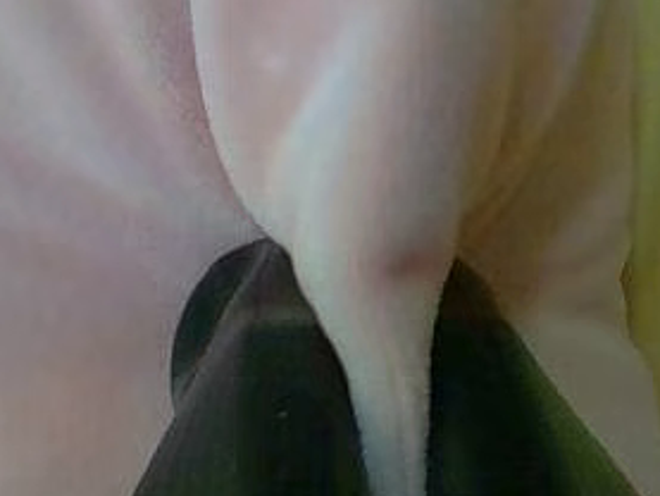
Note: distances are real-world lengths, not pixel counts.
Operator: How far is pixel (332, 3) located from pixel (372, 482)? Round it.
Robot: about 4 cm
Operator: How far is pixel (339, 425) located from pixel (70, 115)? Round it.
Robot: about 5 cm
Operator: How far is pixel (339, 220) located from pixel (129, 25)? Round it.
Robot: about 3 cm
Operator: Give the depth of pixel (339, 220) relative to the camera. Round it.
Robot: about 7 cm
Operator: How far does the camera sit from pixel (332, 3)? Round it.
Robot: about 8 cm
